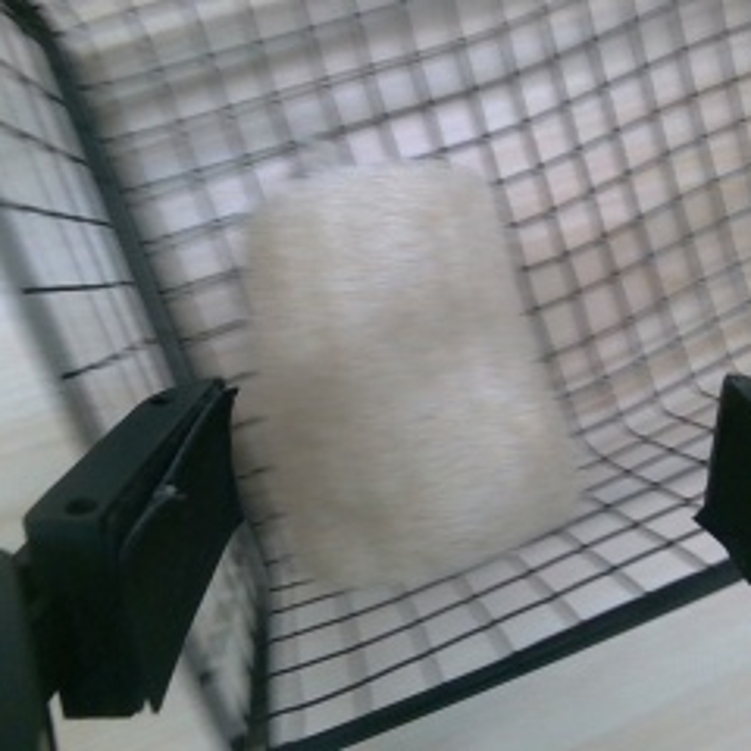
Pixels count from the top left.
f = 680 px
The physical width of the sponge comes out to 5.8 cm.
